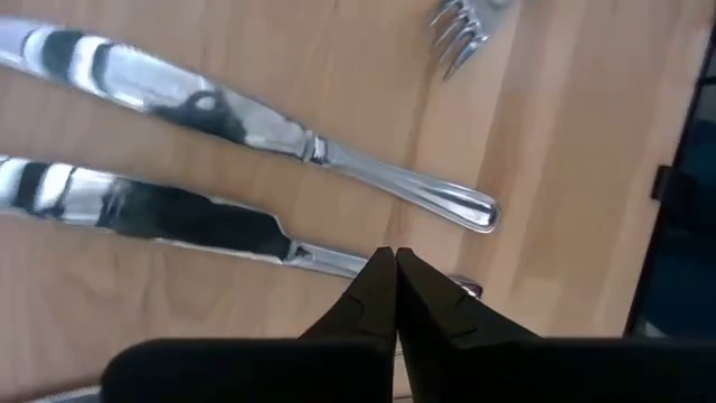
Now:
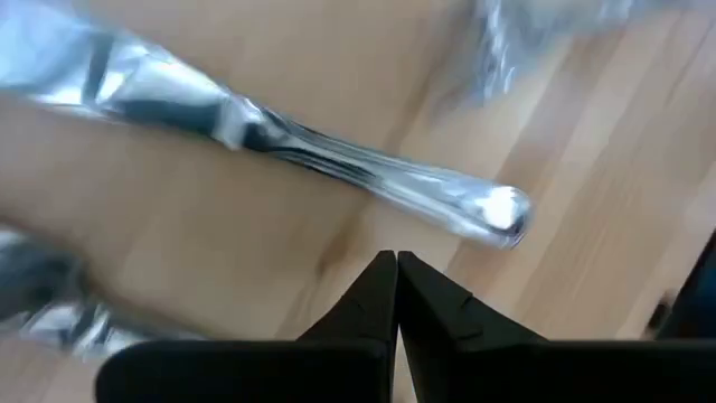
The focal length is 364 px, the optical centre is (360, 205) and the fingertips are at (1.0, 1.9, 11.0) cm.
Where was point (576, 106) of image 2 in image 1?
[539, 45]
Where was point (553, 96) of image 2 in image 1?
[519, 46]
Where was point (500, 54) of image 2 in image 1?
[476, 27]
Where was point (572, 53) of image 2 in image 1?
[525, 7]
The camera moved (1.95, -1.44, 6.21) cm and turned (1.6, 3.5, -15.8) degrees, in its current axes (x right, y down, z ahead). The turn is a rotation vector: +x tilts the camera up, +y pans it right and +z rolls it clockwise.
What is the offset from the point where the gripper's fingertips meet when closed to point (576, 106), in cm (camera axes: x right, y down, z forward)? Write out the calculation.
In image 1: (539, 45)
Lens distortion: small
Without the rotation = (539, 45) rotated by (-1.6, -3.5, 15.8) degrees = (544, 111)
Shift in x = 544 - 576 = -32 px
Pixels from centre = 544 - 360 = 184 px
Depth = (focal length · move right - pixels from centre · move ahead) / shift = (364 · 1.95 - 184 · 6.21) / (-32) = (709.8 - 1142.64) / (-32) = -432.84 / (-32) = 13.5 cm
Right of the camera = (x - centre x) · depth / focal length = (576 - 360) · 13.5 / 364 = 8.0 cm
Down from the camera = (y - centre y) · depth / focal length = (106 - 205) · 13.5 / 364 = -3.7 cm
From the fingertips = (right, down, depth) - fingertips = (8.0, -3.7, 13.5) - (1.0, 1.9, 11.0) = (7.0, -5.6, 2.5) cm
Between the fingers? no
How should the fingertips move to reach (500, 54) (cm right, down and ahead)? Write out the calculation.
In image 1: (476, 27)
Lens distortion: small
Without the rotation = (476, 27) rotated by (-1.6, -3.5, 15.8) degrees = (492, 77)
Shift in y = 77 - 54 = 23 px
Pixels from centre = 77 - 205 = -128 px
Depth = (focal length · move down - pixels from centre · move ahead) / shift = (364 · (-1.44) - (-128) · 6.21) / 23 = (-524.16 - (-794.88)) / 23 = 270.72 / 23 = 11.8 cm
Right of the camera = (x - centre x) · depth / focal length = (500 - 360) · 11.8 / 364 = 4.5 cm
Down from the camera = (y - centre y) · depth / focal length = (54 - 205) · 11.8 / 364 = -4.9 cm
From the fingertips = (right, down, depth) - fingertips = (4.5, -4.9, 11.8) - (1.0, 1.9, 11.0) = (3.5, -6.8, 0.8) cm
Between the fingers? no
